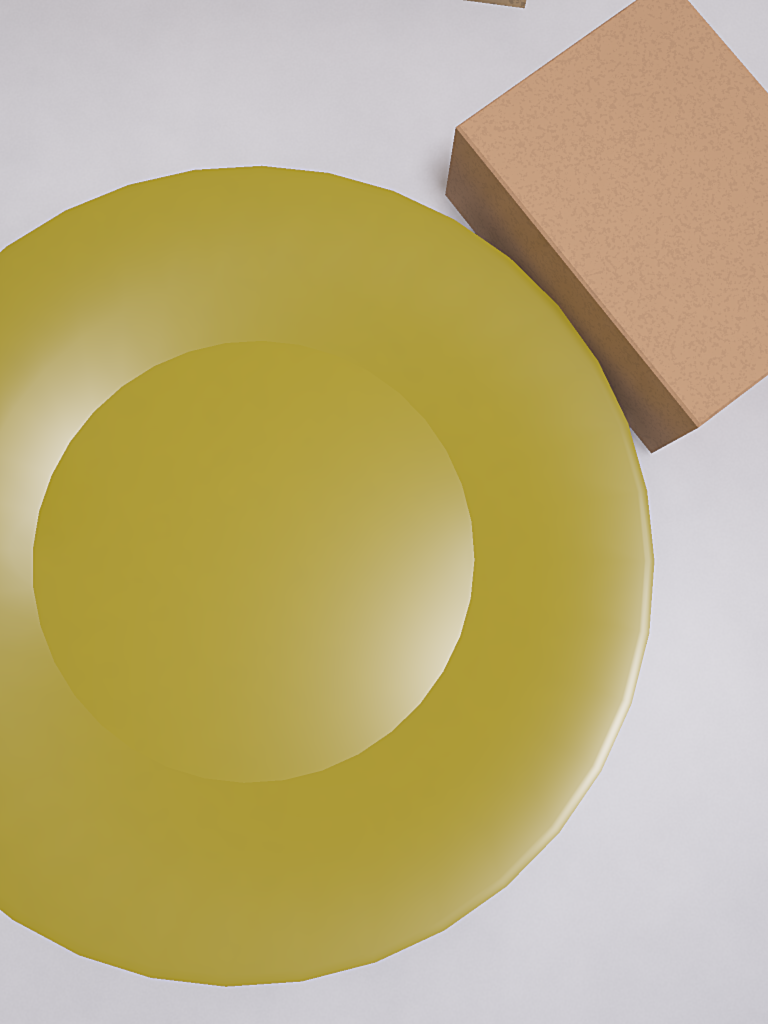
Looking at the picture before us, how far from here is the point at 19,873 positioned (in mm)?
218

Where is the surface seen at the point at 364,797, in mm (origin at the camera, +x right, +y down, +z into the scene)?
(-6, 84, 229)

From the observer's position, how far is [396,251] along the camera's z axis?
0.791 ft

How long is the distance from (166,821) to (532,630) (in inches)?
4.79

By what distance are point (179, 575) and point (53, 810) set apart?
2.98 inches

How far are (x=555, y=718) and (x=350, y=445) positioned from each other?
10.3 centimetres

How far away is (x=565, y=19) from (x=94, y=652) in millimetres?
262

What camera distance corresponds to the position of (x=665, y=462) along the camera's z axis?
0.817ft

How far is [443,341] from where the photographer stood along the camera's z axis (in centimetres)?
24.2

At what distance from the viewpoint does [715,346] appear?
0.213 meters

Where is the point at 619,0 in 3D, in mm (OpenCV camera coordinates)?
(81, -176, 267)

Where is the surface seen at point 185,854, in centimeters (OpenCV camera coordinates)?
(-5.7, 9.9, 22.5)

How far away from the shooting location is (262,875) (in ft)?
0.731

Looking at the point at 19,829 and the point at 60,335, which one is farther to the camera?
the point at 60,335

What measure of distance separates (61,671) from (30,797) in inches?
1.43

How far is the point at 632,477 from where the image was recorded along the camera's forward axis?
22.9cm

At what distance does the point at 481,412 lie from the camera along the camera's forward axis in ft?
0.792

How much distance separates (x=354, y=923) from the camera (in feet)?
0.712

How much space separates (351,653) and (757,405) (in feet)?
0.501
